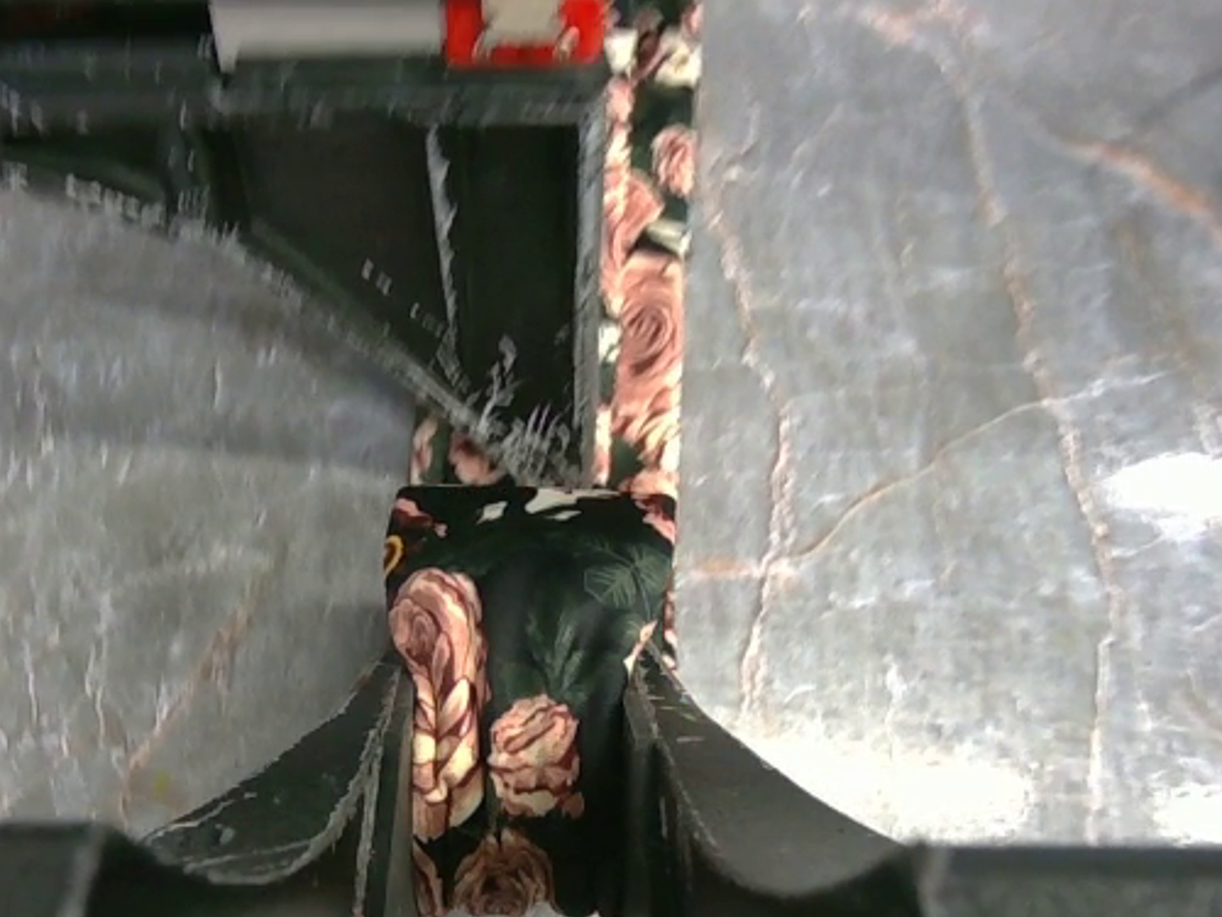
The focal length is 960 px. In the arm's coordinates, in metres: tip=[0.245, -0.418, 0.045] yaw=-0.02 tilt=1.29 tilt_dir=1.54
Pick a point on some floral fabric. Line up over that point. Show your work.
Floral fabric: pixel (529, 592)
Where the gripper would land: (529, 656)
Offset right in the image ≈ -0.001 m
Offset up in the image ≈ 0.000 m
Image right, in the arm's axes = (cos(yaw), sin(yaw)) = (cos(-0.02), sin(-0.02)) = (1.000, -0.020)
Image up, in the arm's axes = (-sin(yaw), cos(yaw)) = (0.020, 1.000)
Move = offset right * image right + offset up * image up = -0.001 * (1.000, -0.020) + 0.000 * (0.020, 1.000) = (-0.001, 0.000) m
Goal = tip + move = (0.245, -0.418) + (-0.001, 0.000) = (0.244, -0.418) m
Length of the move = sqrt((-0.001)^2 + 0.000^2) = 0.001 m
Lined up to begin with (within 0.02 m)? 0.001 < 0.02, so yes
